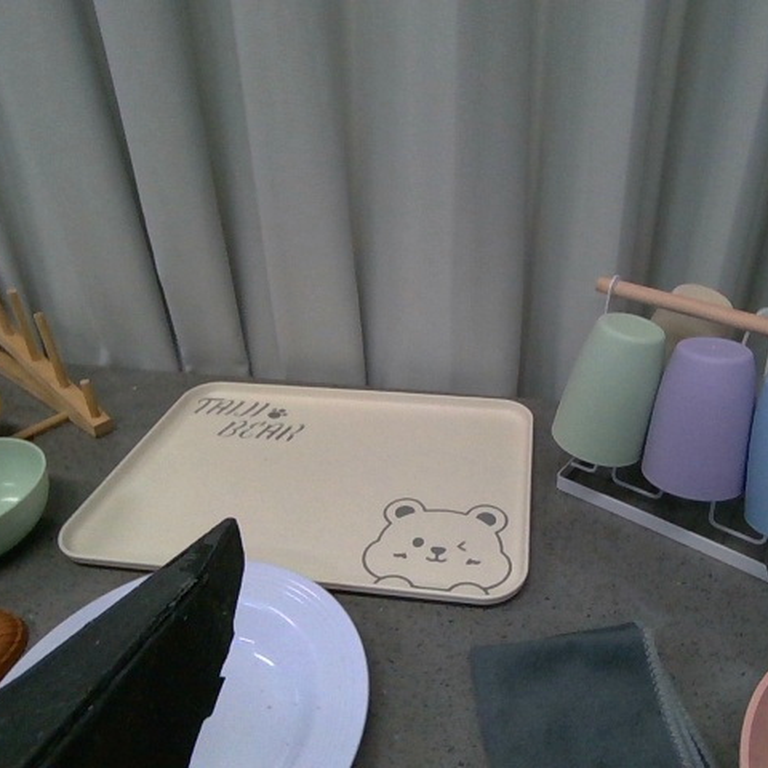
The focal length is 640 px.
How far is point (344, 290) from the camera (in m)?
0.684
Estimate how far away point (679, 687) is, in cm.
40.2
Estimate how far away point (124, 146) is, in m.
0.654
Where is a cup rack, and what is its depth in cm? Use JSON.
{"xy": [712, 528], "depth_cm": 51.8}
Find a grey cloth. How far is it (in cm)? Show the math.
Position in the image: (584, 700)
Edges: (481, 724), (673, 694)
Size in pixels = √((673 − 481)² + (724 − 694)²) = 194 px
Physical size ≈ 11.9 cm
Depth = focal length × physical size / size in pixels = 640 × 11.9 / 194 = 39.3 cm
